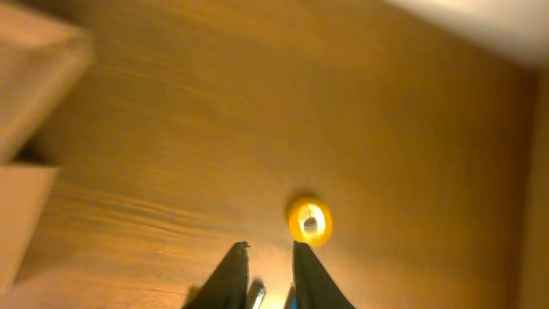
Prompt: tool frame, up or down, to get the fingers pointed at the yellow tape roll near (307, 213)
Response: Down

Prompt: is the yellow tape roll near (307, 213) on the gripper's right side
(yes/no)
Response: Yes

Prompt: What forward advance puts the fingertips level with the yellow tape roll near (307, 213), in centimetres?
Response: Roughly 23.4 centimetres

